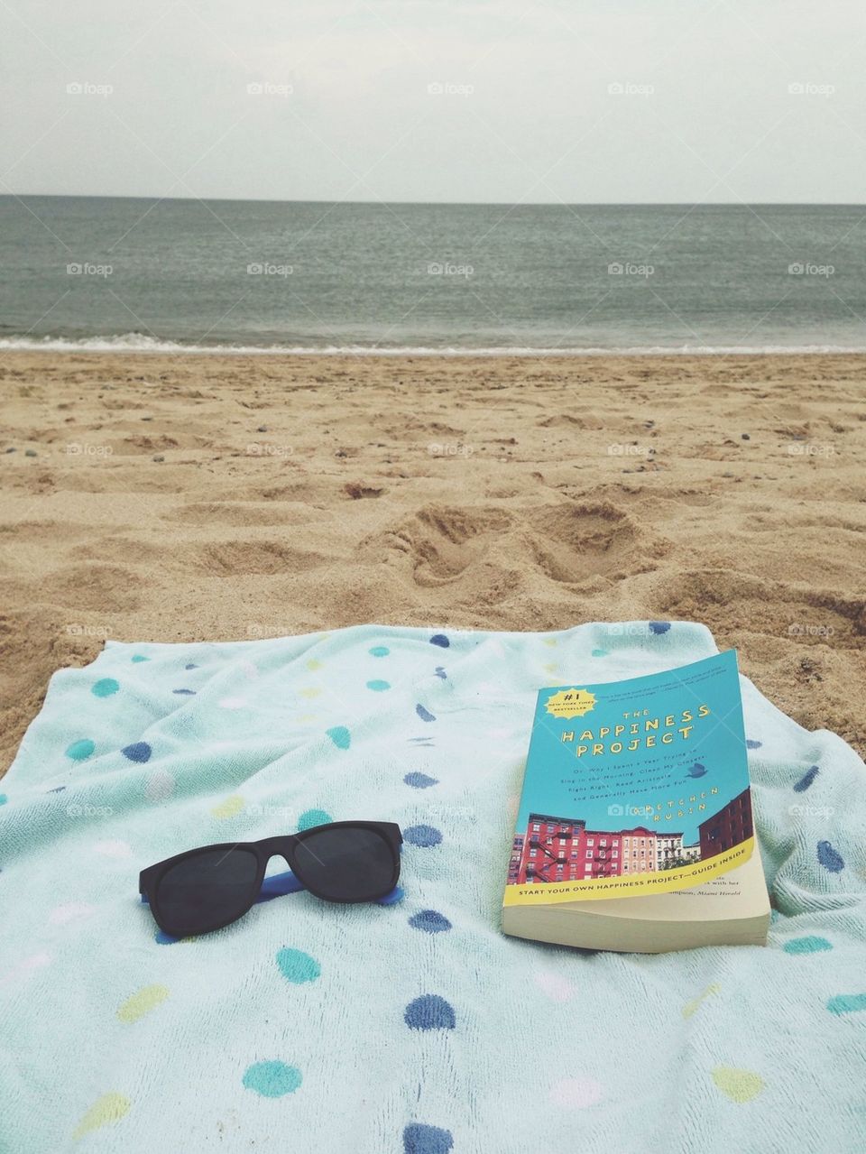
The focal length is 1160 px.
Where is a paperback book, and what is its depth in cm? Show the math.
Position in the image: (639, 816)
Edges: (612, 947), (669, 670)
Apparent span = sqrt((669 - 612)^2 + (947 - 670)^2) = 283 px
Actual span: about 15.8 cm
Depth = focal length * actual span / apparent span = 1160 * 15.8 / 283 = 64.8 cm
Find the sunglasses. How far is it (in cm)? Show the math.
Position in the image: (244, 865)
Edges: (143, 898), (399, 847)
Apparent span = sqrt((399 - 143)^2 + (898 - 847)^2) = 261 px
Actual span: about 14.2 cm
Depth = focal length * actual span / apparent span = 1160 * 14.2 / 261 = 63.1 cm
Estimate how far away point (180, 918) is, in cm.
60.8
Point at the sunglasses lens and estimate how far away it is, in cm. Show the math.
Position in the image: (347, 864)
Edges: (295, 856), (398, 872)
Apparent span = sqrt((398 - 295)^2 + (872 - 856)^2) = 104 px
Actual span: about 5.7 cm
Depth = focal length * actual span / apparent span = 1160 * 5.7 / 104 = 63.6 cm
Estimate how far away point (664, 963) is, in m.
0.594
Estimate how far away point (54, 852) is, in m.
0.679
